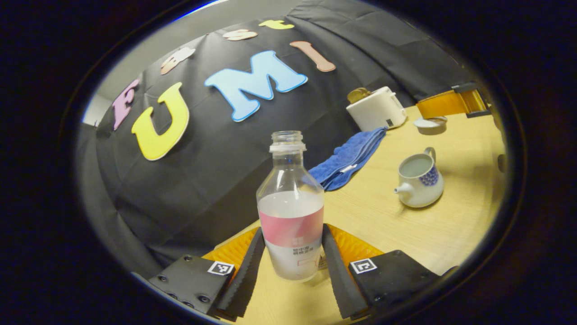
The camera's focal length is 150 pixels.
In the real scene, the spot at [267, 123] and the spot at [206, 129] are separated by 24 centimetres, point to point.
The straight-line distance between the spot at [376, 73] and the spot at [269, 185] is 80 centimetres.
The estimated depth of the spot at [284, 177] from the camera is 11 centimetres.
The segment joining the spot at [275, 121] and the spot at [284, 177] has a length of 46 centimetres.
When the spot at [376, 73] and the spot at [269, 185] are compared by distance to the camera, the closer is the spot at [269, 185].
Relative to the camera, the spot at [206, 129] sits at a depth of 47 centimetres.
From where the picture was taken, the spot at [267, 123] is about 52 centimetres away.
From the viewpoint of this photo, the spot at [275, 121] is 53 centimetres away.
